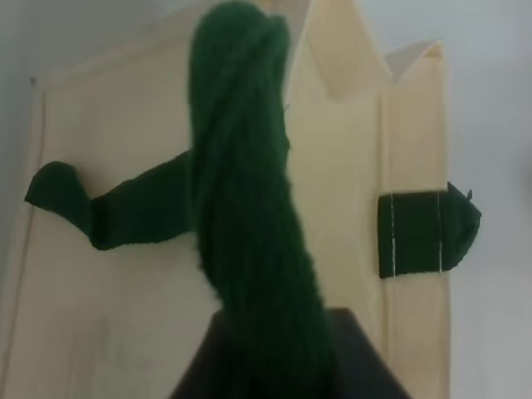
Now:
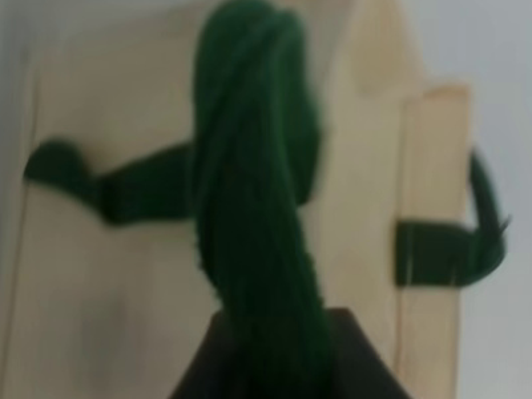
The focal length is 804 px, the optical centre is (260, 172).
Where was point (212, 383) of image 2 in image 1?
on the gripper
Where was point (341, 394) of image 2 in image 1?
on the gripper
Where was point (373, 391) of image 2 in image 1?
on the gripper
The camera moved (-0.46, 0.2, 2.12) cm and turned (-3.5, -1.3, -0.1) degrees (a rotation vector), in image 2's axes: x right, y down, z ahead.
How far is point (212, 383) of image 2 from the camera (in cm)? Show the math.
In image 1: it moves with the camera, so can't triangulate
Depth by eye ≈ 9.7 cm
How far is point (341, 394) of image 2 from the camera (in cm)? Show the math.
In image 1: it moves with the camera, so can't triangulate
Depth by eye ≈ 9.4 cm
